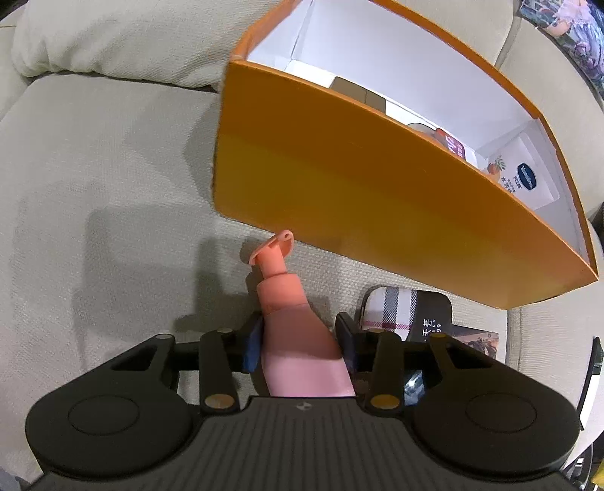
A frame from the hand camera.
What's the z-distance of the spot at pixel (231,291) from the camera in m?
0.173m

the camera and the spot at pixel (362,48) less than 0.16m apart? Write 1 for yes and 0 for no.
0

camera distance: the spot at pixel (299,406) less than the spot at pixel (129,125)? Write 1 for yes and 0 for no.
1

What's the length of the vector from the spot at pixel (129,125) to the spot at pixel (135,218) in m?
0.095m

how far away is the spot at pixel (135,218) from the camera in this shot
In m, please.
0.169m

I need to know which of the spot at pixel (213,210) and the spot at pixel (319,349) is farther from the camera.
the spot at pixel (213,210)

Estimate how far the spot at pixel (213,210) lies from the spot at pixel (231,291) in the physical scene. In m, please.
0.059m

